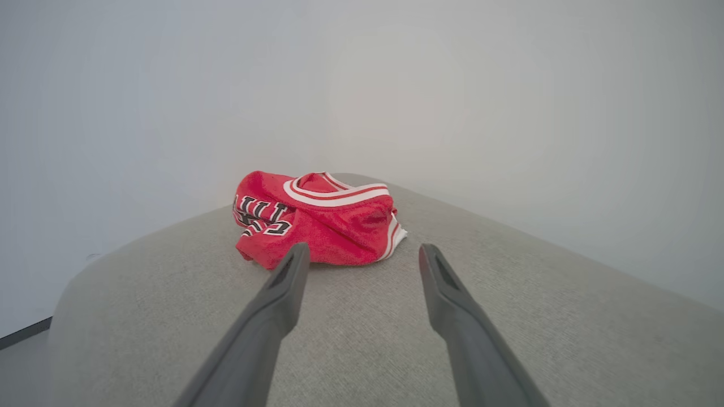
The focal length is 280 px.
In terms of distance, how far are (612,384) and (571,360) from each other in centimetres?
2.7

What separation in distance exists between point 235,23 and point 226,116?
0.259m

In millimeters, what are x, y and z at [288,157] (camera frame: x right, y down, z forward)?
(-259, -162, 1007)

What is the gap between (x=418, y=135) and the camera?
633 mm

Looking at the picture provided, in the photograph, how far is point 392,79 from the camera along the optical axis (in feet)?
2.085

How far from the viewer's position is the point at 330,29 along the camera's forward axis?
2.389 ft

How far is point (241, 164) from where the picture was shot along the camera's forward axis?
930 millimetres

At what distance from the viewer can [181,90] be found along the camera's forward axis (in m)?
0.765

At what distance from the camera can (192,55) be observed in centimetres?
74.7

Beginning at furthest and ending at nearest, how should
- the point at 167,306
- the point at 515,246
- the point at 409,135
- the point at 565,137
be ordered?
the point at 409,135 → the point at 565,137 → the point at 515,246 → the point at 167,306

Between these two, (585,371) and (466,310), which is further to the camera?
(585,371)

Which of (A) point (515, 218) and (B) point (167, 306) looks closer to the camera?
(B) point (167, 306)

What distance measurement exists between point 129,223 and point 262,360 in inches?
39.59

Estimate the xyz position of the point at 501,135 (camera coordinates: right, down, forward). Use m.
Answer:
(0.253, -0.120, 0.503)

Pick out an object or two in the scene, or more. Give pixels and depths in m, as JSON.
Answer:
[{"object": "red jersey garment", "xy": [322, 226], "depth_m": 0.290}]

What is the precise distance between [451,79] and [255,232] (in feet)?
1.518

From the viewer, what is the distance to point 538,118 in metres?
0.451

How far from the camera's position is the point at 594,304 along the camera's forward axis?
0.253 metres
